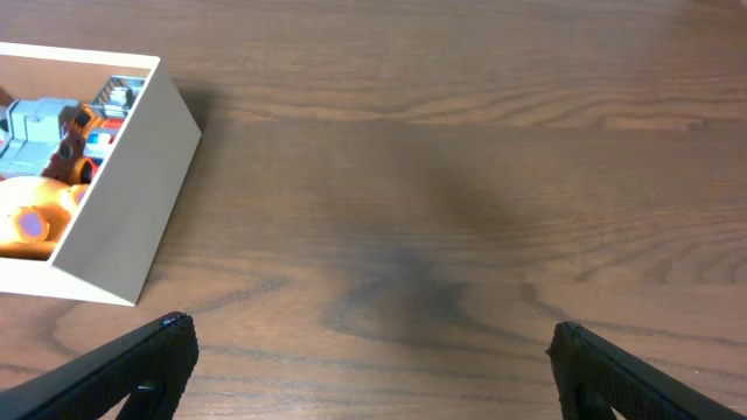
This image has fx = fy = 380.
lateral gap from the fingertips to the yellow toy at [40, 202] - left by 24.8 centimeters
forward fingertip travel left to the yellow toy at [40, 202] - 18.3 centimeters
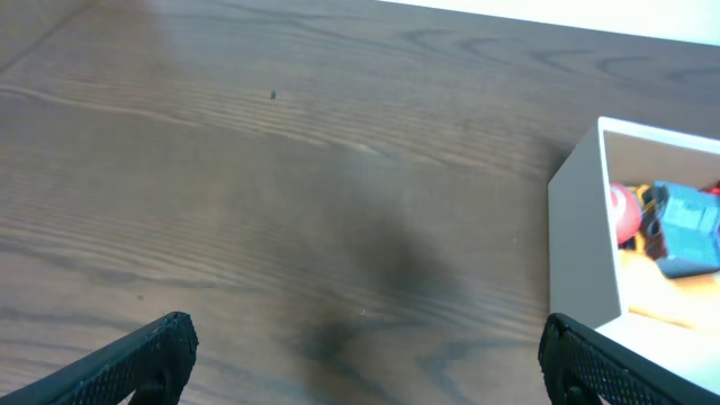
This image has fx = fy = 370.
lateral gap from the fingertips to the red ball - right by 22.6 centimeters
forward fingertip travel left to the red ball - 20.8 centimeters
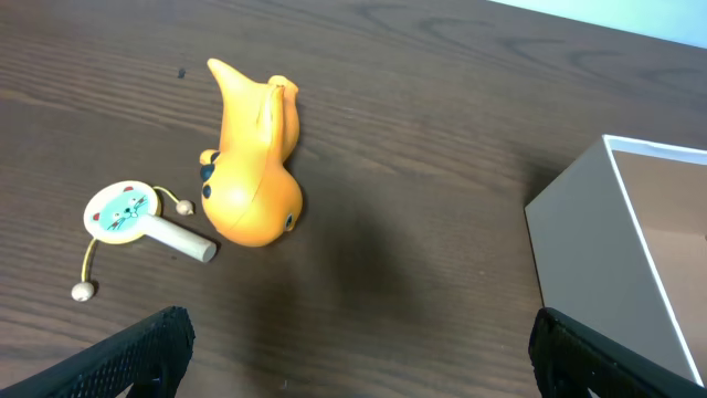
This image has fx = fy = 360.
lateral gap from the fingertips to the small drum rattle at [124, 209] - left by 17.1 centimeters
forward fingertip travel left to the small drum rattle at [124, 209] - 16.2 centimeters
